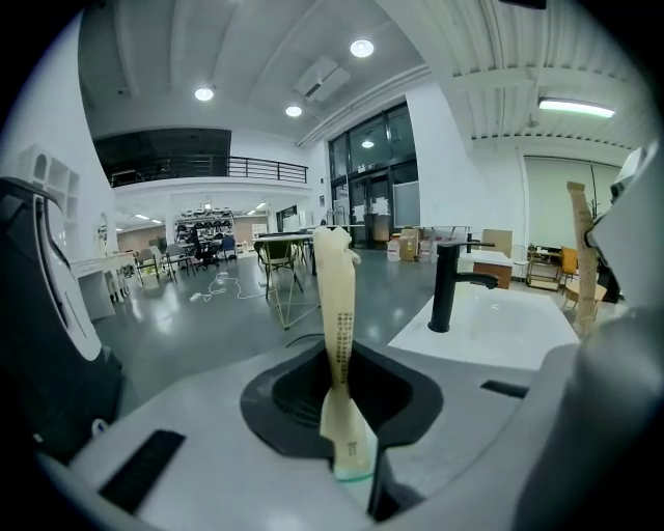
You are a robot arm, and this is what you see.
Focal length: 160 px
Which is at less depth: the surface at column 377, row 327 or the surface at column 232, row 170?
surface at column 377, row 327
Could you figure out which of the surface at column 365, row 130 and the surface at column 393, row 330 is farther away?
surface at column 365, row 130
Need depth of the surface at column 291, row 309 from the camera. Use centimetres.
139
How distant is the surface at column 377, row 327 from the surface at column 232, row 170? Use centimetres.
657
How much is the distance from the surface at column 379, row 163 to the surface at column 393, row 330? Use centimetres.
497
Now determine: the surface at column 435, row 182 or the surface at column 379, row 163, which is farther from the camera?
surface at column 379, row 163
Now find how far the surface at column 291, row 309 is from the surface at column 365, row 130. Use centimetres.
611
